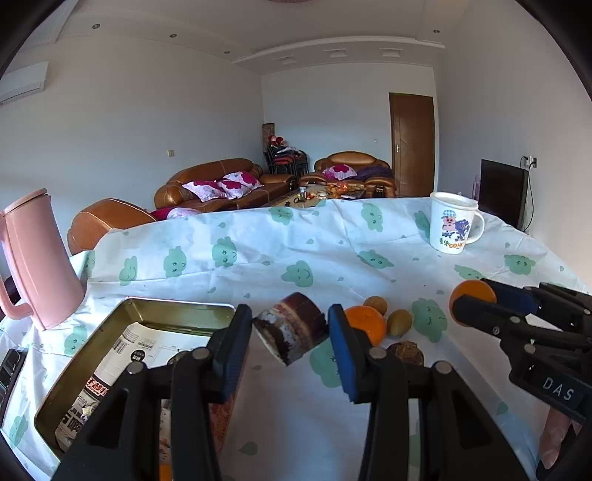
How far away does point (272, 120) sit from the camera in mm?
4163

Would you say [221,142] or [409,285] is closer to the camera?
[409,285]

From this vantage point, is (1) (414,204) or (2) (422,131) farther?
(2) (422,131)

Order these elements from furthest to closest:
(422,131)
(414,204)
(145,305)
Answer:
(422,131) > (414,204) > (145,305)

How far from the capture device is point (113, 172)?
1741 millimetres

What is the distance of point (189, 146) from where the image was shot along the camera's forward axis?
2.664 meters

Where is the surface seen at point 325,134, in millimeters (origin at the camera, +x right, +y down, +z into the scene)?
(698, -2297, 3931)

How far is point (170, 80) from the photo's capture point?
6.659ft

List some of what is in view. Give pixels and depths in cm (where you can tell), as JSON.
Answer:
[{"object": "tin", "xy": [73, 370]}, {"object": "cake slice", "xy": [292, 327], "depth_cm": 10.6}]

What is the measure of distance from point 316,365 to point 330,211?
0.956 feet

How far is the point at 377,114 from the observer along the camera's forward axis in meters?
3.434

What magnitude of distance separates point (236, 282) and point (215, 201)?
2.075m

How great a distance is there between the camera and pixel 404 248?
37.0cm

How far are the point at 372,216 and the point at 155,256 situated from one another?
0.411 metres

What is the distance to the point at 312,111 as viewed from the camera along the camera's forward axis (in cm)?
381.5

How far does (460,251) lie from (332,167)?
3474 mm

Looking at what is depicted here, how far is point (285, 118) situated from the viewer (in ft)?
13.317

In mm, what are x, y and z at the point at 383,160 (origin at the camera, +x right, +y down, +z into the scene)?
(1774, -1758, 3752)
